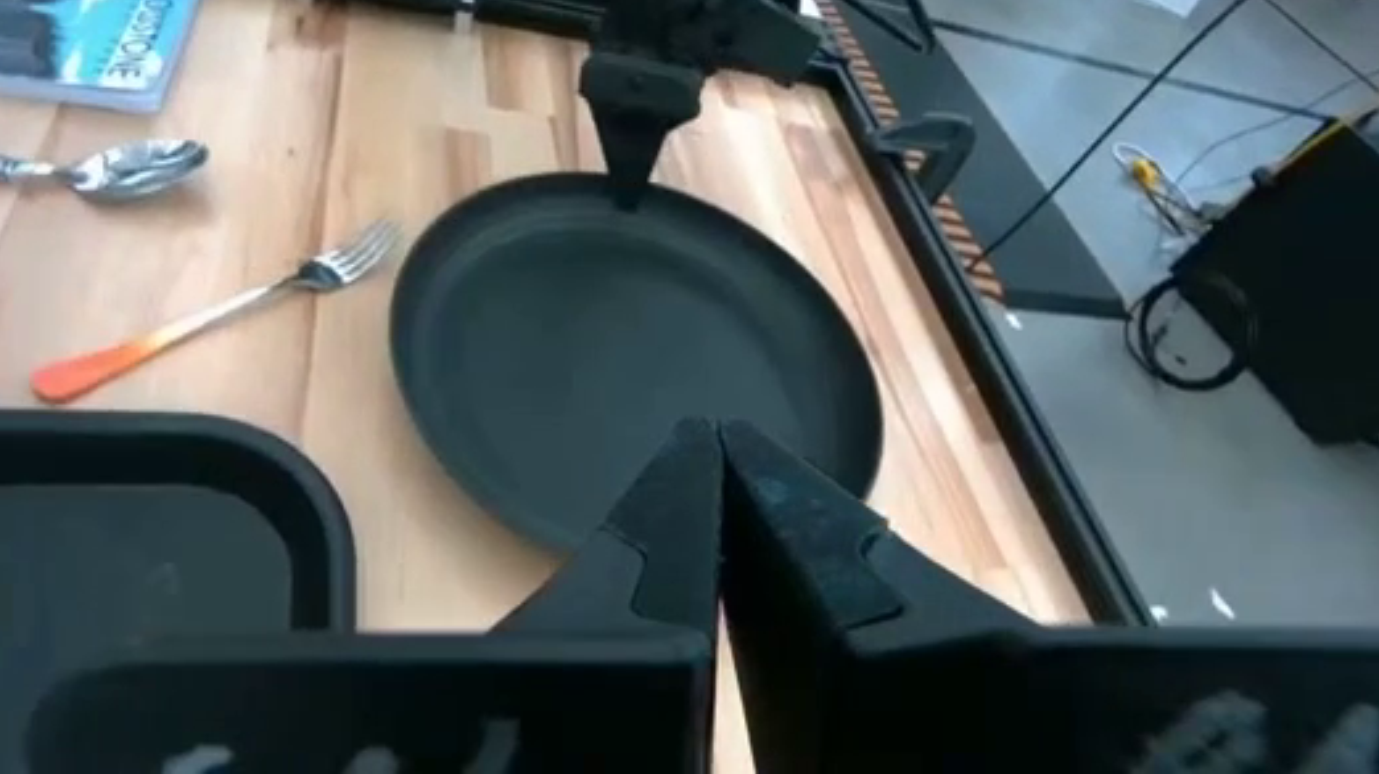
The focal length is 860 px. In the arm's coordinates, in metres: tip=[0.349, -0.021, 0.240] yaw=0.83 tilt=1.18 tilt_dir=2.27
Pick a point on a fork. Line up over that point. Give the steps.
Fork: pixel (339, 268)
Where the gripper would land: below the picture
Error right in the picture ≈ -0.097 m
Error up in the picture ≈ 0.259 m
Picture right, in the arm's axes = (cos(yaw), sin(yaw)) = (cos(0.83), sin(0.83)) = (0.675, 0.738)
Picture up, in the arm's axes = (-sin(yaw), cos(yaw)) = (-0.738, 0.675)
Move = error right × picture right + error up × picture up = -0.097 × (0.675, 0.738) + 0.259 × (-0.738, 0.675) = (-0.257, 0.103) m
Goal = tip + move = (0.349, -0.021) + (-0.257, 0.103) = (0.092, 0.082) m
Distance to move = √((-0.257)² + 0.103²) = 0.277 m
Lined up before moving (within 0.02 m)? 0.277 ≥ 0.02, so no
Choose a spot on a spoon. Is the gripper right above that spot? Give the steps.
Spoon: pixel (138, 167)
Where the gripper would land: below the picture
Error right in the picture ≈ -0.206 m
Error up in the picture ≈ 0.290 m
Picture right, in the arm's axes = (cos(yaw), sin(yaw)) = (cos(0.83), sin(0.83)) = (0.675, 0.738)
Picture up, in the arm's axes = (-sin(yaw), cos(yaw)) = (-0.738, 0.675)
Move = error right × picture right + error up × picture up = -0.206 × (0.675, 0.738) + 0.290 × (-0.738, 0.675) = (-0.353, 0.044) m
Goal = tip + move = (0.349, -0.021) + (-0.353, 0.044) = (-0.004, 0.023) m
Distance to move = √((-0.353)² + 0.044²) = 0.356 m
Lined up (within 0.02 m)? 0.356 ≥ 0.02, so no
